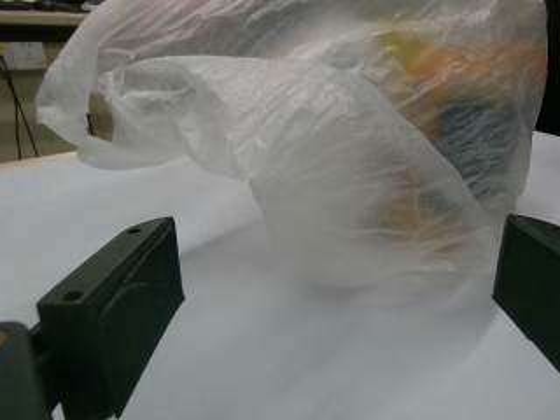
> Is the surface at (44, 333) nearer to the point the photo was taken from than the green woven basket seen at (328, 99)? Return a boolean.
not in this picture
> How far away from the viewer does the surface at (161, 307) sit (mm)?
88
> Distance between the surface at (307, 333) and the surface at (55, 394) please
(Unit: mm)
159
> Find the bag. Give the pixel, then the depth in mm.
(315, 149), 155 mm
